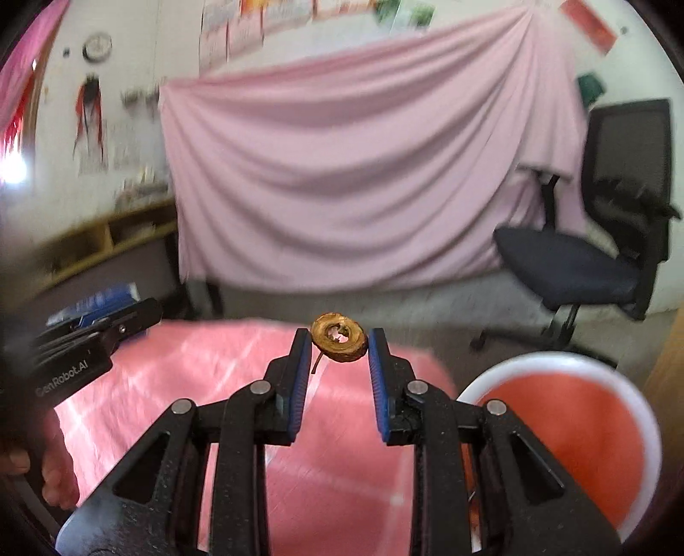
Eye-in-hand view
Point 468,305 sits 104.3cm from the camera.
Compared with point 361,175, point 309,297 is farther from the lens by 34.8cm.
By my estimate, point 148,267 is 122.1cm from the camera.
The real-world distance between point 341,127 and point 154,158 is approximately 113.9cm.
Comparing point 154,158 and point 341,127, the more distant object is point 154,158.
The distance from the camera to point 344,350 is 12.1cm.
